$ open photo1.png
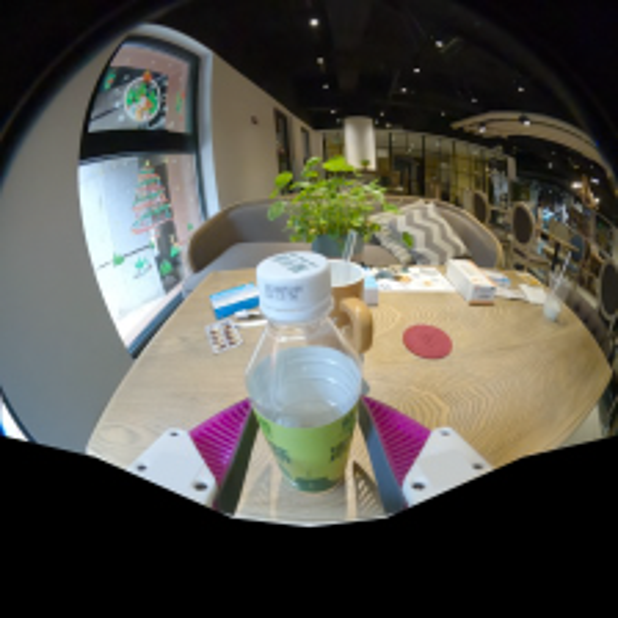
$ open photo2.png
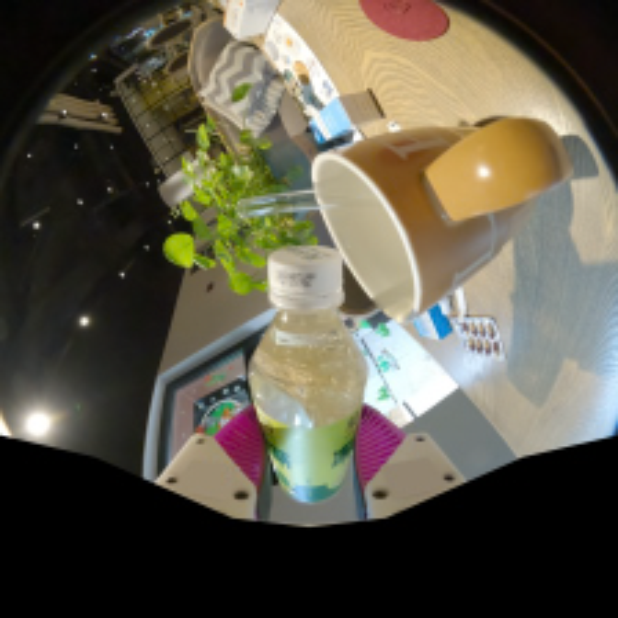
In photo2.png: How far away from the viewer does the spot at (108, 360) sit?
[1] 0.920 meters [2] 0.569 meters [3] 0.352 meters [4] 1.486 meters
4
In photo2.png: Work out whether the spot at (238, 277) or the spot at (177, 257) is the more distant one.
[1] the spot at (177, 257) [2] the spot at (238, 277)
2
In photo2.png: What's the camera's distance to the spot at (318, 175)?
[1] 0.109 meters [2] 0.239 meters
1
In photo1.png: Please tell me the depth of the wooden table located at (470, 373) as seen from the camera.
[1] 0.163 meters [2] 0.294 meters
2
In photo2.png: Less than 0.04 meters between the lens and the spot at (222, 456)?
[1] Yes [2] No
2
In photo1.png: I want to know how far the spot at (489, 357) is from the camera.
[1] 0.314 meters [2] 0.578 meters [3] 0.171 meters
1
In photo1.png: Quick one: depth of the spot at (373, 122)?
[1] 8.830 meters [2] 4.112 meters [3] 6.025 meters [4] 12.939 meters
2
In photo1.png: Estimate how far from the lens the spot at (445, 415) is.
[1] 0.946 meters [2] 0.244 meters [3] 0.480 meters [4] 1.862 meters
2
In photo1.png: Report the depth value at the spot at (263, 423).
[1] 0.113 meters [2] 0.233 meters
1
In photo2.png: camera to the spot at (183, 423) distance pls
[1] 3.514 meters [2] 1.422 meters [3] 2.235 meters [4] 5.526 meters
2
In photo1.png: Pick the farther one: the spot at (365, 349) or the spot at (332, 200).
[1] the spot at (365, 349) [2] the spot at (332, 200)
2
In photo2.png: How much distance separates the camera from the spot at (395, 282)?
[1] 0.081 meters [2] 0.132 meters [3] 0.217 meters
2
